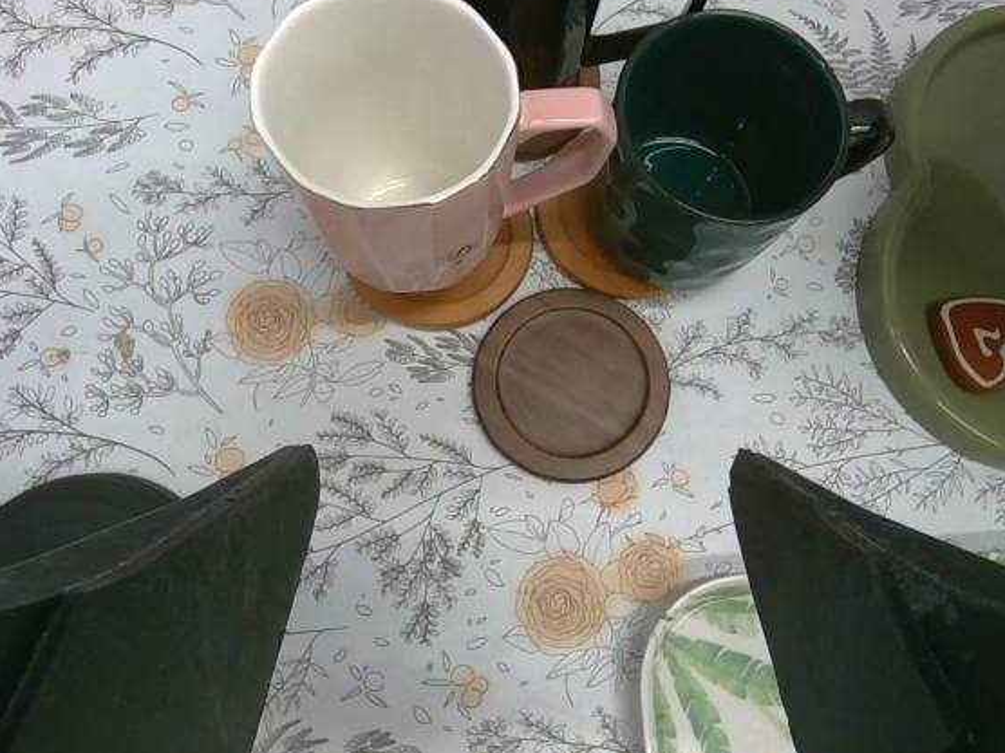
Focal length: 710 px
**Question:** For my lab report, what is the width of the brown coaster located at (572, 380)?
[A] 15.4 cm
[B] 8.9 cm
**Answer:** B

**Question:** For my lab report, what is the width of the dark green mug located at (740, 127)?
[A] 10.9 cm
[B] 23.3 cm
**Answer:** A

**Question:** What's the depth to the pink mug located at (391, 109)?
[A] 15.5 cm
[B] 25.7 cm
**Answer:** B

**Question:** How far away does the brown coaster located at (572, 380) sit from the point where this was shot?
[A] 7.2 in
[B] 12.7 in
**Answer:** B

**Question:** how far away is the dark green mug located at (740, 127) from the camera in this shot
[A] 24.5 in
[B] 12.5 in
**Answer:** B

